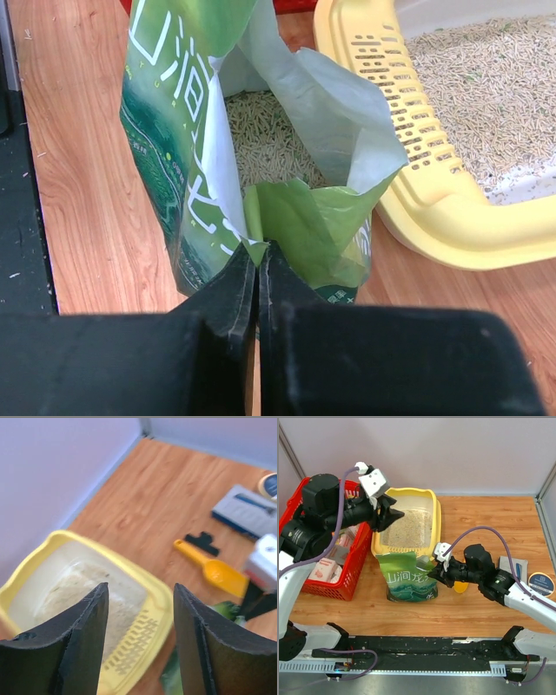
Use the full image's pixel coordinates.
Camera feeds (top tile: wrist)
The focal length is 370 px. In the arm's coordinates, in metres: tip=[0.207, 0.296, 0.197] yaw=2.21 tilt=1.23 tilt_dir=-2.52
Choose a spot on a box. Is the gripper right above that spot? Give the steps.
Box: at (448, 217)
Where the gripper would land: (242, 250)
Gap right in the image ~ 0.133 m
Gap up in the image ~ 0.042 m
Image right, in the arm's axes = (cos(yaw), sin(yaw)) = (cos(2.21), sin(2.21)) = (-0.597, 0.803)
Image up, in the arm's axes = (-sin(yaw), cos(yaw)) = (-0.803, -0.597)
Move = gap right * image right + gap up * image up = 0.133 * (-0.597, 0.803) + 0.042 * (-0.803, -0.597) = (-0.113, 0.082) m
Goal = tip + move = (0.207, 0.296) + (-0.113, 0.082) = (0.094, 0.378) m
Distance to move = sqrt((-0.113)**2 + 0.082**2) = 0.140 m
Lined up (within 0.02 m)? 0.140 >= 0.02, so no
